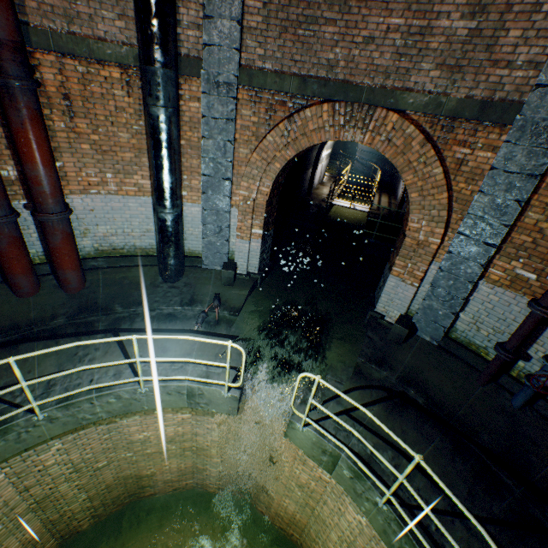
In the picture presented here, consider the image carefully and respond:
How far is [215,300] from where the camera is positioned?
648 centimetres

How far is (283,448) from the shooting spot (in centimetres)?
564

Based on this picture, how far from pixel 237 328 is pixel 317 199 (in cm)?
925

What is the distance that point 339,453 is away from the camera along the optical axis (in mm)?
4266

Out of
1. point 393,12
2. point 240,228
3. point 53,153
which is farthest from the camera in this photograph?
point 240,228

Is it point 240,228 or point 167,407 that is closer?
point 167,407

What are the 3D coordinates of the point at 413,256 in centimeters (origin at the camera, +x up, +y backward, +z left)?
(37, -579, -296)

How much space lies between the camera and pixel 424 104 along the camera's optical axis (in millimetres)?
4766

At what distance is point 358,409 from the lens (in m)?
4.93

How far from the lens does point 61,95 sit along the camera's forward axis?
4973 millimetres

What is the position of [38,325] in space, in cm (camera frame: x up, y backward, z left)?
(-103, -543, 465)

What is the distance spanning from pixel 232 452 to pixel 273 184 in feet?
21.0

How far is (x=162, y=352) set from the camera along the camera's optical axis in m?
5.41

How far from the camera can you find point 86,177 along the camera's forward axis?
5.77 metres

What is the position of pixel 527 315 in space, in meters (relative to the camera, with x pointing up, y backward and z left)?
(-0.69, -4.55, -4.21)

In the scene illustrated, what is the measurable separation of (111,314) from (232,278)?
2.82m

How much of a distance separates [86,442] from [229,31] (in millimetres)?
8135

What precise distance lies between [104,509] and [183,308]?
5.47 m

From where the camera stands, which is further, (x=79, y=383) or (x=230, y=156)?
(x=230, y=156)

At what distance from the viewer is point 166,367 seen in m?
5.12

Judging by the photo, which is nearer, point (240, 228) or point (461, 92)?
point (461, 92)

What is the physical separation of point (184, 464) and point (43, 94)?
8.50m

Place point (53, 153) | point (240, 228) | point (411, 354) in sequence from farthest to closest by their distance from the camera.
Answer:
point (240, 228)
point (411, 354)
point (53, 153)
